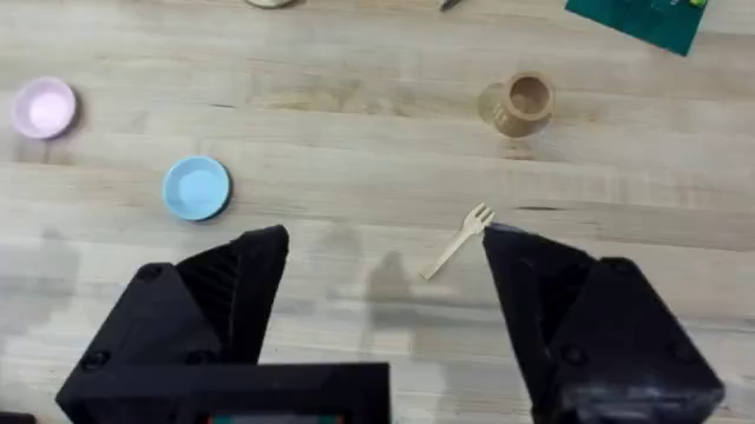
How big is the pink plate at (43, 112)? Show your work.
Actual span: about 8.1 cm
Edge pixels: (12, 108), (76, 108)
Span in pixels = 76 - 12 = 64 px
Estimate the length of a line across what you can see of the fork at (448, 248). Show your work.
Actual span: about 11.3 cm
Edge pixels: (421, 276), (489, 208)
Span in pixels = sqrt((489 - 421)^2 + (276 - 208)^2) = 96 px
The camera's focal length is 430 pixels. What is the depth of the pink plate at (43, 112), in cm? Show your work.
Depth = focal length * actual span / span in pixels = 430 * 8.1 / 64 = 54.4 cm
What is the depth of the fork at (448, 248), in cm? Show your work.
Depth = focal length * actual span / span in pixels = 430 * 11.3 / 96 = 50.6 cm
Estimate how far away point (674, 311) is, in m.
0.486
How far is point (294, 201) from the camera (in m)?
0.518
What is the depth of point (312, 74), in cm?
54.5
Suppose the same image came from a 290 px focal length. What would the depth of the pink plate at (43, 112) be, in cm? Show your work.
Depth = focal length * actual span / span in pixels = 290 * 8.1 / 64 = 36.7 cm
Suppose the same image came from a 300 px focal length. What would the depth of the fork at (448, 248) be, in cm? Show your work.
Depth = focal length * actual span / span in pixels = 300 * 11.3 / 96 = 35.3 cm
